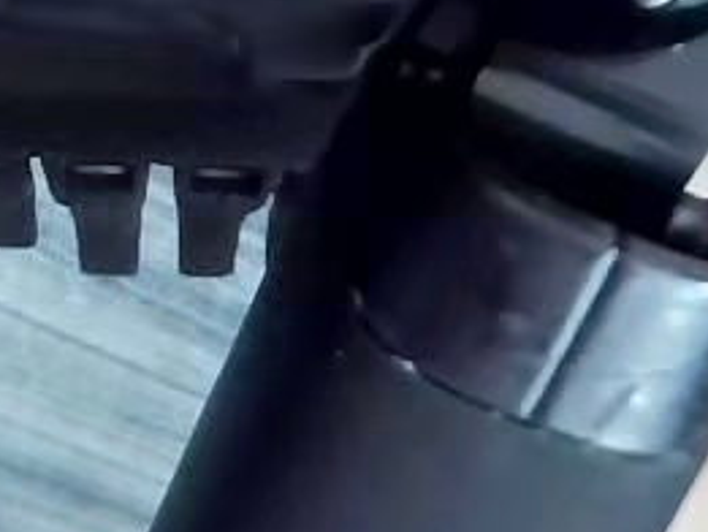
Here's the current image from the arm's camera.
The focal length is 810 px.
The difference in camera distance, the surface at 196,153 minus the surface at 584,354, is 30 mm.
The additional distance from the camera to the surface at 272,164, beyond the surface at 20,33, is 28 mm.
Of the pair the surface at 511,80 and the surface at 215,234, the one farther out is the surface at 215,234.
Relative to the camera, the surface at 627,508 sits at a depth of 47 mm.
